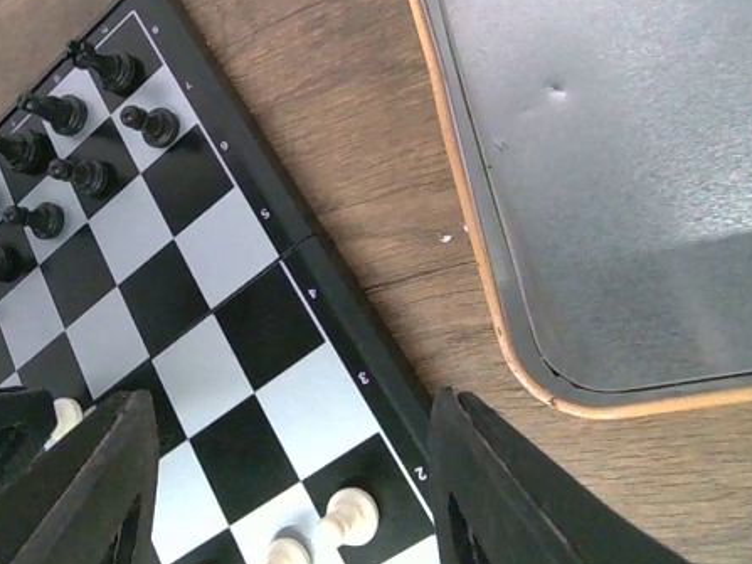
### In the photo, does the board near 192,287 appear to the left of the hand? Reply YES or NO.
YES

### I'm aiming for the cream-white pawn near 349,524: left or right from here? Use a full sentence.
To line up with the cream-white pawn near 349,524, the gripper must shift right.

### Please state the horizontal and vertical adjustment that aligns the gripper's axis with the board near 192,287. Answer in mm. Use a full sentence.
The sideways and vertical offset from the gripper's axis to the board near 192,287 is 36 mm left and 60 mm down.

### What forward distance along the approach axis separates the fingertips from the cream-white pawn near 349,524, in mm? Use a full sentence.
To be level with the cream-white pawn near 349,524, the gripper must still advance 59 mm.

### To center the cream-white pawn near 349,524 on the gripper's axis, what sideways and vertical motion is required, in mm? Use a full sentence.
Aligning the claw with the cream-white pawn near 349,524 in the gripper's own frame takes 17 mm right and 95 mm down.

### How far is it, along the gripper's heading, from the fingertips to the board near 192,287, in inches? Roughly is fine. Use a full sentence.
Measured along the approach axis, the fingertips are short of the board near 192,287 by 5 in.

